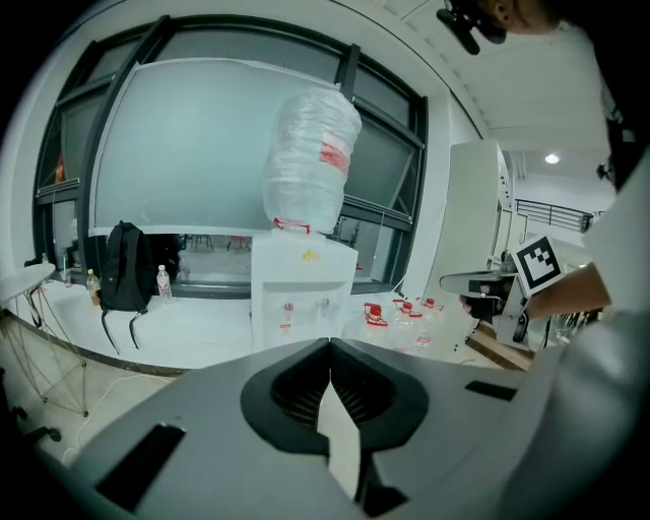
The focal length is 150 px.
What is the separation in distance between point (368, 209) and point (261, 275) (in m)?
0.975

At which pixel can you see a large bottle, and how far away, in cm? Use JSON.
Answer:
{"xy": [311, 164], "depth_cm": 35.4}

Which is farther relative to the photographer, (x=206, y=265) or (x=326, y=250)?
(x=206, y=265)

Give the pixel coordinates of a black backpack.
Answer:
(126, 269)

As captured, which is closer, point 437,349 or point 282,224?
point 282,224

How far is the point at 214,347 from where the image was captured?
605 millimetres

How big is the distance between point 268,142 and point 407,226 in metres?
1.304

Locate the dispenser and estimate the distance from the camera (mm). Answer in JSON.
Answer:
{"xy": [302, 296], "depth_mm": 447}

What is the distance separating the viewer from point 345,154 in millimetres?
406

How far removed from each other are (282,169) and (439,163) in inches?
57.39

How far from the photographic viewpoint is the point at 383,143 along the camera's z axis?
1098mm

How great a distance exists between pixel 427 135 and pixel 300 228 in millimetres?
1712

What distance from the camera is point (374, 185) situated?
120.0 cm

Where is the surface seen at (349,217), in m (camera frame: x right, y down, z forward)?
(0.166, -0.316, 1.086)

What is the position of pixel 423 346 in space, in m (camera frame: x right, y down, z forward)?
(0.740, 0.662, 0.984)

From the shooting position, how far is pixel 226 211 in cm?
79.5

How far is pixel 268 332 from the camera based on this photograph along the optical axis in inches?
16.44

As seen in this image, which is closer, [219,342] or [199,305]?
[219,342]

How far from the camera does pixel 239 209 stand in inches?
32.32

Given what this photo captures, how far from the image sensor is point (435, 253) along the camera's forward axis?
1.131 m
